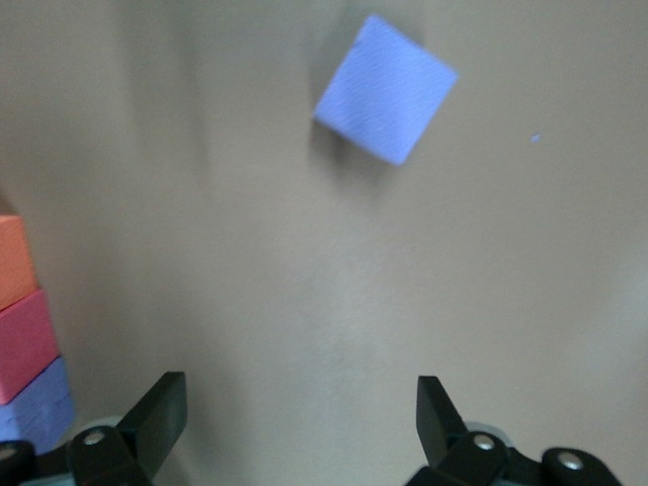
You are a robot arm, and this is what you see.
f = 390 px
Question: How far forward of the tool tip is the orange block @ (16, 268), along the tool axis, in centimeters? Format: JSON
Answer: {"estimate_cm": 12.1}

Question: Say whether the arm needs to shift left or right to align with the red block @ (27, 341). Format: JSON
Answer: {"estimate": "left"}

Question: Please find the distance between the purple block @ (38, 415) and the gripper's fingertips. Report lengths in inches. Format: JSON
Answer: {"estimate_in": 10.3}

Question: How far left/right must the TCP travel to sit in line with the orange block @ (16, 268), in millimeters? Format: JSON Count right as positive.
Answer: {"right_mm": -215}

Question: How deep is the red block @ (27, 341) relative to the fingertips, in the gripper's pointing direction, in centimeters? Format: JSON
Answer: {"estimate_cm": 12.4}

